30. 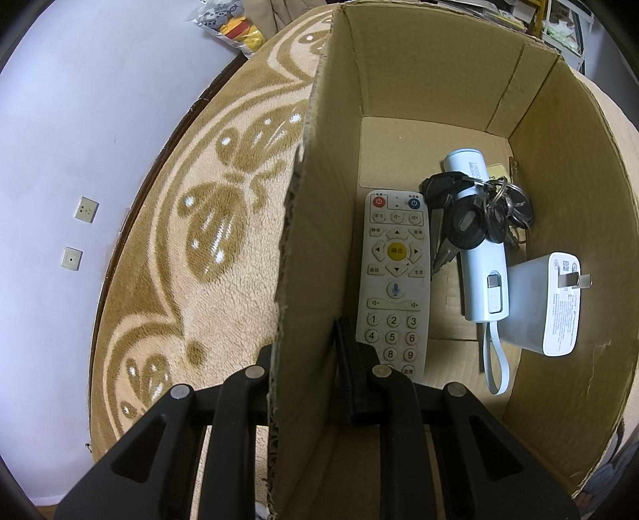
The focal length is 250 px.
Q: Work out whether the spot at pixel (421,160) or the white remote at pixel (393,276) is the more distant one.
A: The spot at pixel (421,160).
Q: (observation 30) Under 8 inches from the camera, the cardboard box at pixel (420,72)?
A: Yes.
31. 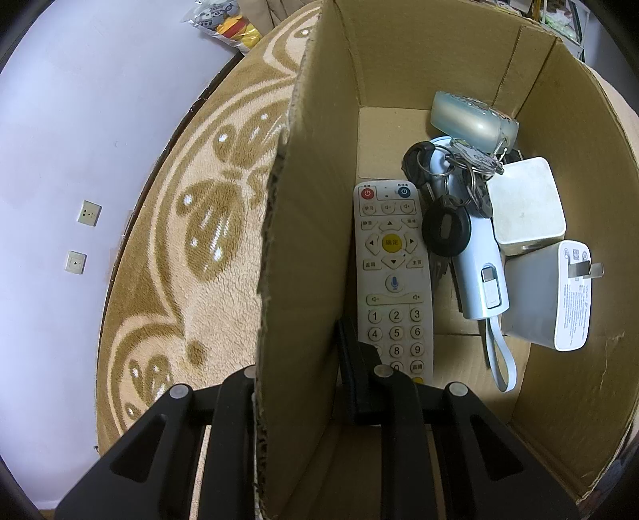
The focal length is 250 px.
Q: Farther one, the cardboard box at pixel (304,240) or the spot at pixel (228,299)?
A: The spot at pixel (228,299).
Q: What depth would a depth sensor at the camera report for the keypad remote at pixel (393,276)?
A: 5.1 inches.
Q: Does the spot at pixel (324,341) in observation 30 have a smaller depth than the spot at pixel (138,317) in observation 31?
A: Yes.
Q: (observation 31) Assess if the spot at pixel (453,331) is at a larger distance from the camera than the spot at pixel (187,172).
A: No.
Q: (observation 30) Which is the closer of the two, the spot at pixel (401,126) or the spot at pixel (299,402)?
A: The spot at pixel (299,402).
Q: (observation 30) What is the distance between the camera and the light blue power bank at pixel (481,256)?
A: 4.6 inches.
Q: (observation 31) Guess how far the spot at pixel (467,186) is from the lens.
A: 4.1 inches.
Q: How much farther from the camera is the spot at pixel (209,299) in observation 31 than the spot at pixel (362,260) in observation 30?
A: 1.7 inches.
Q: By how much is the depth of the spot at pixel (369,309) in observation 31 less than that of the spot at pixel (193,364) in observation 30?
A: 2.1 inches.
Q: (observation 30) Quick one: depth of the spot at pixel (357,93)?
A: 5.2 inches.
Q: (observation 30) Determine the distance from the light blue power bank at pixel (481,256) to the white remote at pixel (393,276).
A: 2.1 inches.
